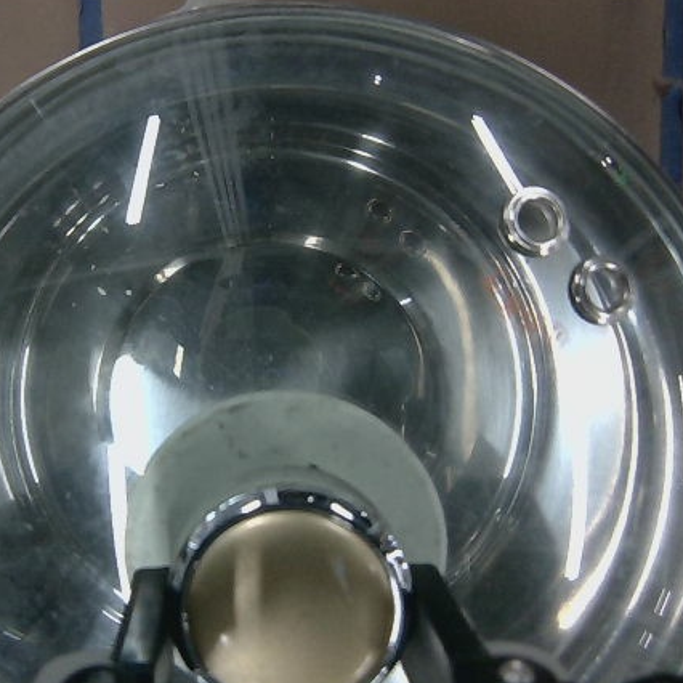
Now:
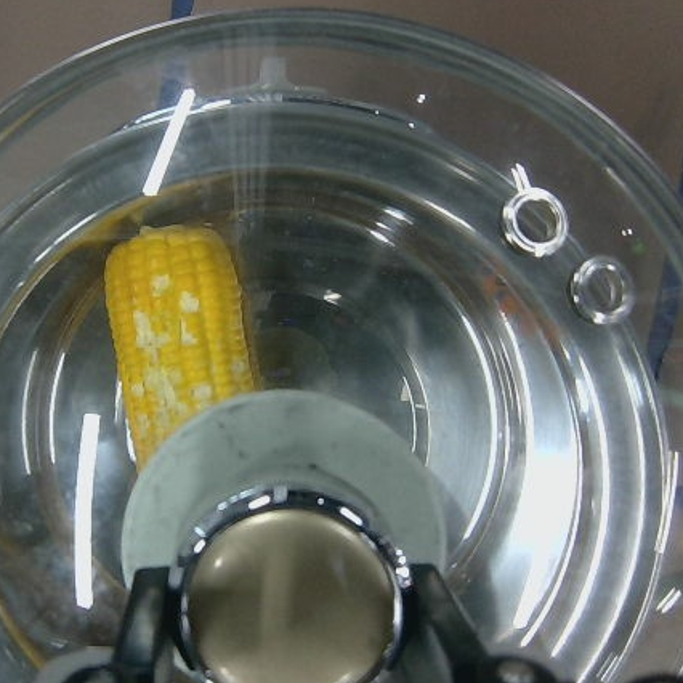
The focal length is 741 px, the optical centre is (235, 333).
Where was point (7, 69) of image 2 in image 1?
out of view
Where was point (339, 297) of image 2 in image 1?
[321, 240]
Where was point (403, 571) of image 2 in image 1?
moved
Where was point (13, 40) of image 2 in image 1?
out of view
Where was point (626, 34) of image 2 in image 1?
out of view
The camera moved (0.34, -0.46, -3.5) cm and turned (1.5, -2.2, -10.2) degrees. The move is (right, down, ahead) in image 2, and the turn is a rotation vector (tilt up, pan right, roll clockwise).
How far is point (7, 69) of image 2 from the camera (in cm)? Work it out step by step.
Match in image 1: out of view, so can't triangulate
Estimated depth ≈ 35.3 cm
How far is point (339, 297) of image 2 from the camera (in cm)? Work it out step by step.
Match in image 1: (321, 240)
Lens distortion: small
Without the rotation = (321, 240) rotated by (-1.5, 2.2, 10.2) degrees = (363, 278)
Shift in x = 363 - 339 = 24 px
Pixels from centre = 363 - 235 = 128 px
Depth = (focal length × move right - pixels from centre × move ahead) / shift = (741 × 0.34 - 128 × (-3.5)) / 24 = (251.94 - (-448)) / 24 = 699.94 / 24 = 29.2 cm
